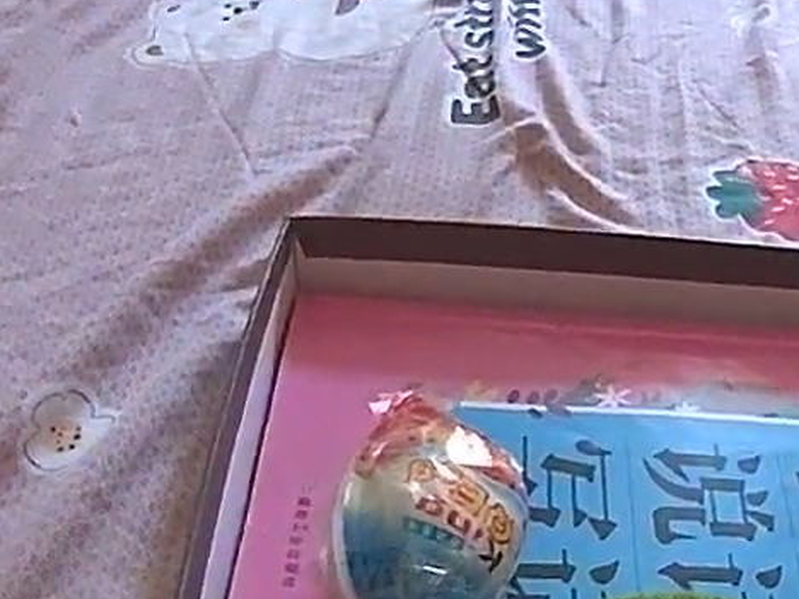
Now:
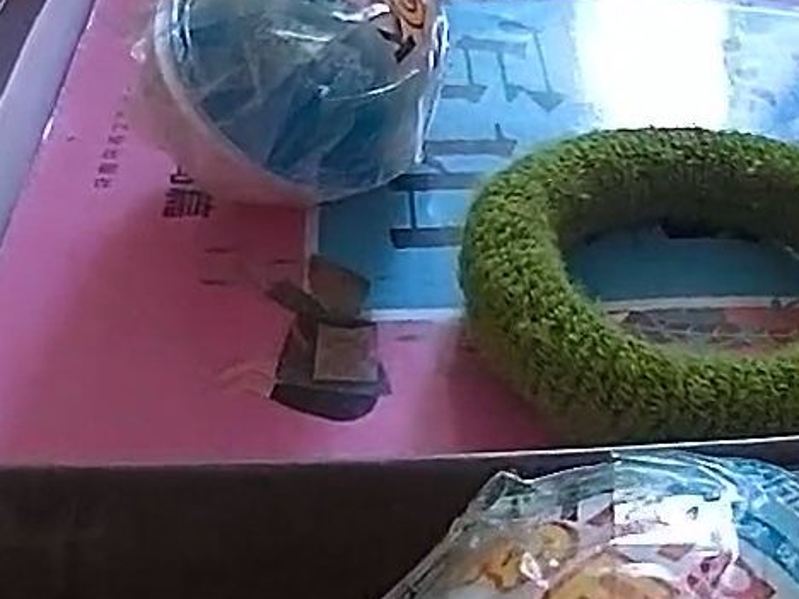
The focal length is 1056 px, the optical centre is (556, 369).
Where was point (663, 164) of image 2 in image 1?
out of view
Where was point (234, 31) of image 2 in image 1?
[385, 558]
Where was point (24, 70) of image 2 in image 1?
[231, 488]
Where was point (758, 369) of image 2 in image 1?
out of view
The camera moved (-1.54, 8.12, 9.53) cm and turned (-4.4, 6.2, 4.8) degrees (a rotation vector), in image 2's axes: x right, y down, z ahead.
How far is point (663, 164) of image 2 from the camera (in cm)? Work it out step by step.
In image 1: out of view, so can't triangulate
Estimated depth ≈ 18.1 cm
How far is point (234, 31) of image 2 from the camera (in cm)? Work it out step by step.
In image 1: (385, 558)
Lens distortion: too large to triangulate
Estimated depth ≈ 14.7 cm
